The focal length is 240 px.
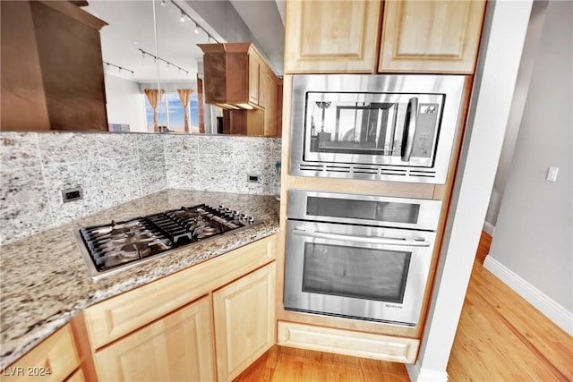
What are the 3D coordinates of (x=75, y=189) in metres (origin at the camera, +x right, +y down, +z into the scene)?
(-1.07, -0.01, 1.22)

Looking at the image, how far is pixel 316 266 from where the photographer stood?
1.30 metres

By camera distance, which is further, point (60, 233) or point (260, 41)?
point (260, 41)

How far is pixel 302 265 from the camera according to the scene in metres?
1.29

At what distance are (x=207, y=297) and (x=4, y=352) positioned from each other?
586 millimetres

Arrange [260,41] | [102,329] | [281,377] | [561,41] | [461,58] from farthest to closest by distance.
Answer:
[561,41] > [260,41] > [281,377] > [461,58] > [102,329]

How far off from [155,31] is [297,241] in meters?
1.50

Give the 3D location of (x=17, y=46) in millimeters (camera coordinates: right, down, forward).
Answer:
(-1095, -590, 974)

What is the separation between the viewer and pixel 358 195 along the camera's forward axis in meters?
1.19

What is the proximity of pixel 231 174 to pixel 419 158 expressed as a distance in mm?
1269

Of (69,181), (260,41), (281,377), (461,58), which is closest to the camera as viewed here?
(461,58)

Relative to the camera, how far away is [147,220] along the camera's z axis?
48.6 inches

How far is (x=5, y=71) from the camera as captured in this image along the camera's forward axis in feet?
3.10

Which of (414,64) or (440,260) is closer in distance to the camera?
(414,64)

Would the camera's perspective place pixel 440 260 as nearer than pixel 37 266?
No

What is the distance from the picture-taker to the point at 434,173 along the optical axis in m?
1.11

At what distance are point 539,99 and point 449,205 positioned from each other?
205cm

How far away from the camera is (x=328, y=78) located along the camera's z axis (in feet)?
3.54

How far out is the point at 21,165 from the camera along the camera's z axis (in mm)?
1001

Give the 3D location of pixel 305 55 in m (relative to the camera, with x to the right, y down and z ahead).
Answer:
(0.09, -0.61, 1.08)

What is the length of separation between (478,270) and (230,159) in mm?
2831

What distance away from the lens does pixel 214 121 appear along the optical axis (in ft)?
5.58

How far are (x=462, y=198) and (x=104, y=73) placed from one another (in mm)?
1933
